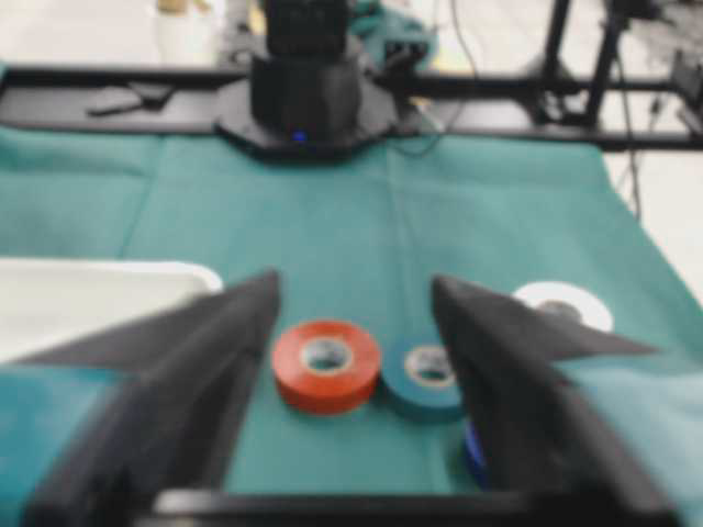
Between point column 640, row 499 and the teal roll located at column 425, row 379, how much farther out is the latter? -> roughly 15.6 in
Checking: how far is point column 527, row 477 from my camera right now? -> roughly 4.5 in
Which of point column 196, row 278 and point column 501, row 80 is at the greater distance from the camera? -> point column 501, row 80
